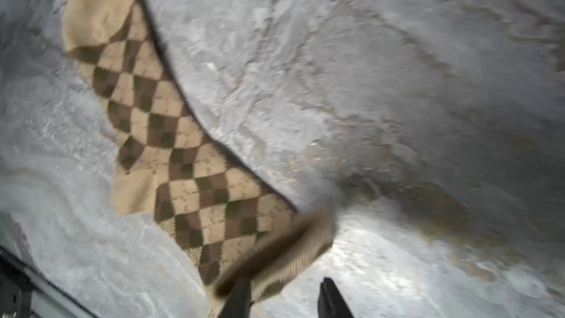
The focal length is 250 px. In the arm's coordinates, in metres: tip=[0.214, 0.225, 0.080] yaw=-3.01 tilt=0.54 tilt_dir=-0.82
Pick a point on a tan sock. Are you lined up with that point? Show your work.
Tan sock: pixel (215, 208)
Going straight down, the gripper lands at: (326, 234)
Error right in the image ≈ -0.081 m
Error up in the image ≈ 0.009 m
Image right, in the arm's axes = (cos(yaw), sin(yaw)) = (cos(-3.01), sin(-3.01)) = (-0.991, -0.131)
Image up, in the arm's axes = (-sin(yaw), cos(yaw)) = (0.131, -0.991)
Move = error right × image right + error up × image up = -0.081 × (-0.991, -0.131) + 0.009 × (0.131, -0.991) = (0.081, 0.002) m
Goal = tip + move = (0.214, 0.225) + (0.081, 0.002) = (0.295, 0.227) m
Distance to move = √(0.081² + 0.002²) = 0.081 m
Lined up (within 0.02 m)? 0.081 ≥ 0.02, so no
